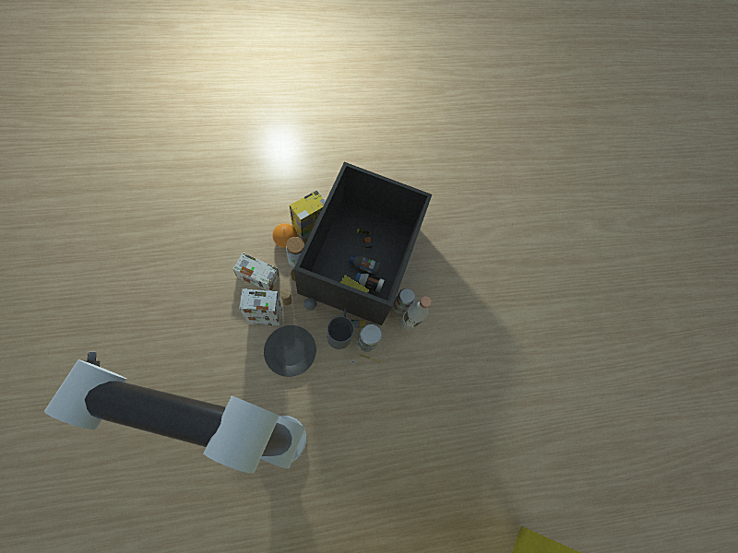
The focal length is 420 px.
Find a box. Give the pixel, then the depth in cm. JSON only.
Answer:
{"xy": [256, 272], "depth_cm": 132.5}

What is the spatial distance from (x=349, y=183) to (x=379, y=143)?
12.99 inches

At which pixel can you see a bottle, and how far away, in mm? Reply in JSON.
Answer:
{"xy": [364, 264], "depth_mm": 1407}

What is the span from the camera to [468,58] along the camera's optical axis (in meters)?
1.862

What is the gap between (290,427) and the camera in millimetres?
1081

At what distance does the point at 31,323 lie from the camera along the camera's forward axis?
49.84 inches

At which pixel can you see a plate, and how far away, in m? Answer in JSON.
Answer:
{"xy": [290, 350], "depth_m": 1.319}

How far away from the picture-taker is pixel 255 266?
1.331 metres

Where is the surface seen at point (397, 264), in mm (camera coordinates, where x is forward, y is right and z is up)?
(1467, 99, 44)

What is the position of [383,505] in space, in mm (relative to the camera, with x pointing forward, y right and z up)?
(1198, 41, -657)

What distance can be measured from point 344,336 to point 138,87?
1259 mm

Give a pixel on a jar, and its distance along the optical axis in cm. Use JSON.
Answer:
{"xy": [294, 250], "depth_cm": 130.3}

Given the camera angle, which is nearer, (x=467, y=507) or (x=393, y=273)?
(x=467, y=507)

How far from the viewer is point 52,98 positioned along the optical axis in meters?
1.553

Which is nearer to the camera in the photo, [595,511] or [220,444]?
[220,444]

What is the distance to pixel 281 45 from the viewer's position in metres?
1.768

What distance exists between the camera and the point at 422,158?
1.643 m

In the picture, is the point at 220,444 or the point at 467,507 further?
the point at 467,507

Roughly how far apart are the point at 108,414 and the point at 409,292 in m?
0.823

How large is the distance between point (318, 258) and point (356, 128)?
1.909 feet

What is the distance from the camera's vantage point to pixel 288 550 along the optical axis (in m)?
1.134
